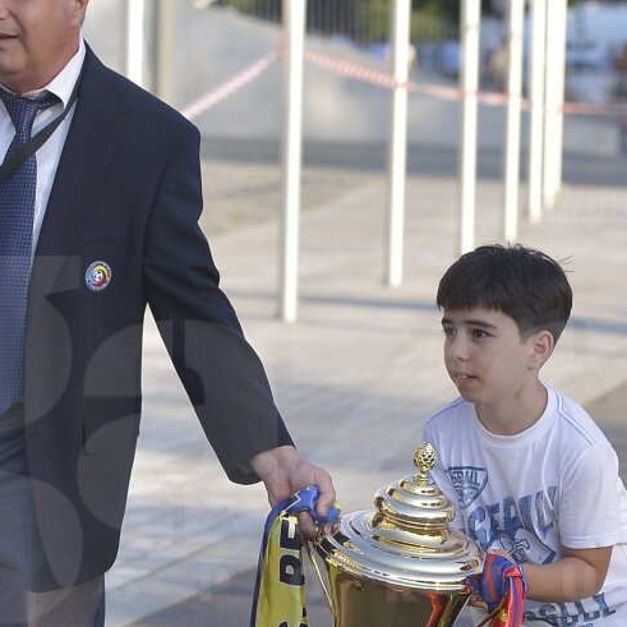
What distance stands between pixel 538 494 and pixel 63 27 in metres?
1.15

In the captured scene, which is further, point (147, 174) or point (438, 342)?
point (438, 342)

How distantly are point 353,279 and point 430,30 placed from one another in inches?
1096

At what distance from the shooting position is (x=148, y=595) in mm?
7805

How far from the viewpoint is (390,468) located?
32.0 ft

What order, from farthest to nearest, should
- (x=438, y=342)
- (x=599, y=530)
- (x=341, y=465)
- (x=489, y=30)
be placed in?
(x=489, y=30)
(x=438, y=342)
(x=341, y=465)
(x=599, y=530)

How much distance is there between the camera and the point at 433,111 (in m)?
37.1

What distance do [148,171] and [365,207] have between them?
65.2ft

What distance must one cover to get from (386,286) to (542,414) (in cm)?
1273

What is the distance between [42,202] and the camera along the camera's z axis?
4107mm

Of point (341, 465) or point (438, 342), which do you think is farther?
point (438, 342)

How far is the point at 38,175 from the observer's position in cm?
411

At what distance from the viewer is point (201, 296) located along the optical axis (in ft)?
13.7

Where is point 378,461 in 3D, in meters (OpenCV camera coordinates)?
(0.28, 0.63, 9.92)

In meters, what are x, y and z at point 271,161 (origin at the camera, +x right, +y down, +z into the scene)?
(-0.54, -1.97, 30.73)

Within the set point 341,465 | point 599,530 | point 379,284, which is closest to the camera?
point 599,530

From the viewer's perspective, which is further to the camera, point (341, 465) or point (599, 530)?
point (341, 465)

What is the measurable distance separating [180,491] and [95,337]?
5448mm

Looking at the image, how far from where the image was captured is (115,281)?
4130 mm

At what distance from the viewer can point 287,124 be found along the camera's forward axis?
15.1 meters

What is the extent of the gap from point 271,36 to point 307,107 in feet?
4.77

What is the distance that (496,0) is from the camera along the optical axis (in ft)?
218

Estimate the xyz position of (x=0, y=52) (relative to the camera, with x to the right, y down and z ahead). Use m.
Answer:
(-0.53, -0.44, 4.04)
